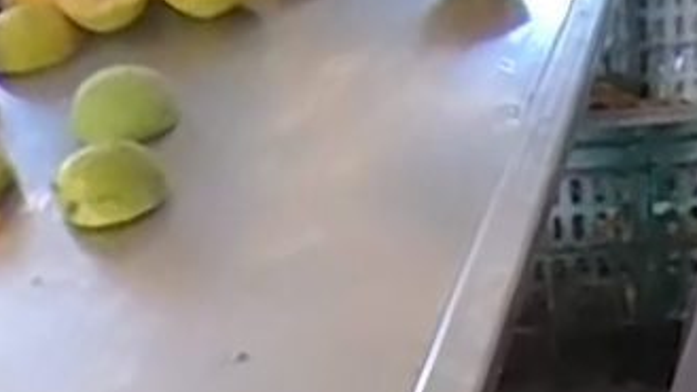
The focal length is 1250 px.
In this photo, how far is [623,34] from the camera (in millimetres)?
1206

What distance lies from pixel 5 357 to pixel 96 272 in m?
0.062

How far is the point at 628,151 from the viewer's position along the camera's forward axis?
0.886m

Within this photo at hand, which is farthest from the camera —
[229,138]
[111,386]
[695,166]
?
[695,166]

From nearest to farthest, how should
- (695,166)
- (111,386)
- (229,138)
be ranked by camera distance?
1. (111,386)
2. (229,138)
3. (695,166)

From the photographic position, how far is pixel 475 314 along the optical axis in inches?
18.09

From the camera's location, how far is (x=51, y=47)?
2.644ft

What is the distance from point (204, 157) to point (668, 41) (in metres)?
0.657

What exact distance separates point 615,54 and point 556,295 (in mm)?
349

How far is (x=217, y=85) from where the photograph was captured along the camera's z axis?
0.722 metres

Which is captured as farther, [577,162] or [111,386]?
[577,162]

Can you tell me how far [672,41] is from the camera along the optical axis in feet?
3.901

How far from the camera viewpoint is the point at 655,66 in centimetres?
122.2

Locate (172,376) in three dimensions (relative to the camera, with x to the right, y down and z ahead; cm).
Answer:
(-7.2, 7.4, 52.8)

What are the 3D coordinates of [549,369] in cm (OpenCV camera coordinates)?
(16.2, 14.0, 100.5)

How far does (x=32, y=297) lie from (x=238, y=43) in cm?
27.7

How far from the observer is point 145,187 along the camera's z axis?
0.628 m

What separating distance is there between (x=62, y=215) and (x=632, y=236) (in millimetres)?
472

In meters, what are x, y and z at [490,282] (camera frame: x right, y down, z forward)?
(0.053, 0.033, 0.471)

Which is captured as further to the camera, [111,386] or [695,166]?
[695,166]

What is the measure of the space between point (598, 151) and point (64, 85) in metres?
0.370

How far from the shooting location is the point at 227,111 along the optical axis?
0.704 meters
